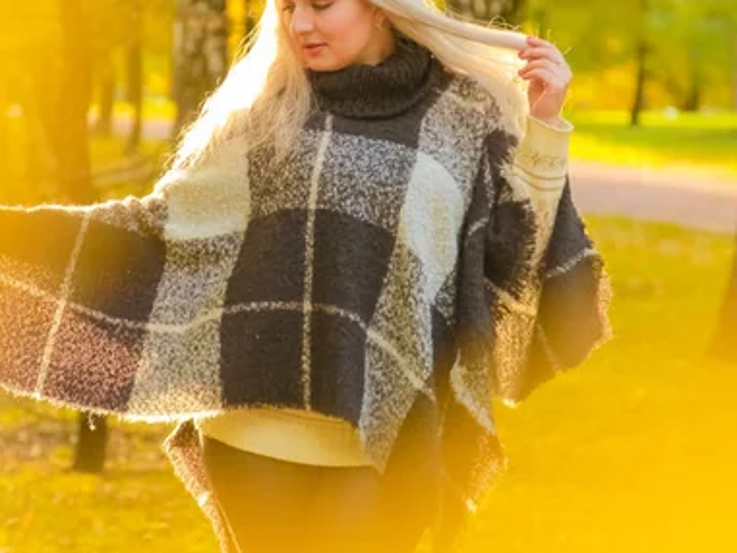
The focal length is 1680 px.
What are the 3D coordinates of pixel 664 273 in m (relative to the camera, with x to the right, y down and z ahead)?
(3.52, -0.04, 20.10)

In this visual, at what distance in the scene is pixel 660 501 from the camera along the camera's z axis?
30.0ft

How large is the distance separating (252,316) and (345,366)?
0.27 meters

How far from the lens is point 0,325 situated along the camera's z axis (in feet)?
13.8

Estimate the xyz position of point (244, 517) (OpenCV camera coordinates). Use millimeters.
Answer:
(-287, 559, 3896)

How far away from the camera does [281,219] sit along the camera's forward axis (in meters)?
3.82

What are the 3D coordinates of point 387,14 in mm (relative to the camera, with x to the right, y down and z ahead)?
(45, -605, 3865)

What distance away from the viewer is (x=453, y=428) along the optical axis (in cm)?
419

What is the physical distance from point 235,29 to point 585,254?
1188 cm

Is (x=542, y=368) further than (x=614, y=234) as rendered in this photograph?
No

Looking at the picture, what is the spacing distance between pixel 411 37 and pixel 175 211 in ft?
2.29

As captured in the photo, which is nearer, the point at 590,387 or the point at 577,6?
the point at 590,387

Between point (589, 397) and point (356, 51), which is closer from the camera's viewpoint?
point (356, 51)

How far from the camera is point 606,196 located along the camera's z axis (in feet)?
97.3

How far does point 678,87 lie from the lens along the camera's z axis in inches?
2808

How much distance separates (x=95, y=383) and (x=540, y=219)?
1174mm

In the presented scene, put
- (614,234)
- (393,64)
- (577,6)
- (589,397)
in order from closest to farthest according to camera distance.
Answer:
(393,64) → (589,397) → (614,234) → (577,6)

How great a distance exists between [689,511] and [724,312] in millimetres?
5274

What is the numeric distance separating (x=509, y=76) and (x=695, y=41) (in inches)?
1802

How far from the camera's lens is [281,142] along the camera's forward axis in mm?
3804

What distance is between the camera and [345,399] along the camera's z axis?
377 cm

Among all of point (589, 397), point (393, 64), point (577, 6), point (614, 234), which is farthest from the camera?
point (577, 6)

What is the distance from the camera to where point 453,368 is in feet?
13.2
